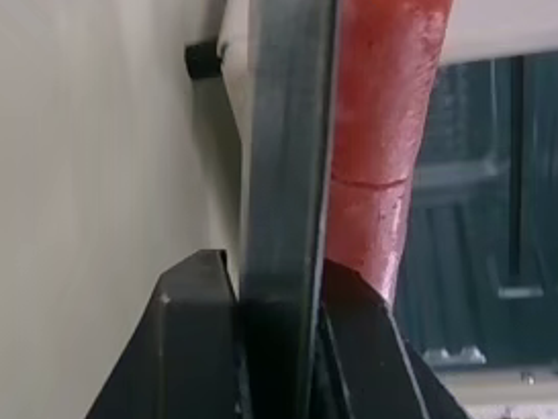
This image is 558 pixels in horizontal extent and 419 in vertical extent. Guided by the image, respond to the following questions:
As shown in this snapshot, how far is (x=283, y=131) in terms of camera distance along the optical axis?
0.223 feet

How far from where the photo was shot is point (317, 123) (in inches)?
2.54

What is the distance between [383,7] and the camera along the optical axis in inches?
3.55

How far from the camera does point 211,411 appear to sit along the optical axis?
62mm

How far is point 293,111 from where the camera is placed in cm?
6.7

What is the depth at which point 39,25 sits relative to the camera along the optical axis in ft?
0.647

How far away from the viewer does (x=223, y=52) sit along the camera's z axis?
1.022 feet

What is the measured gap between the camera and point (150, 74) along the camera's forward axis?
275mm

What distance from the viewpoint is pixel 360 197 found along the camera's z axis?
100 millimetres
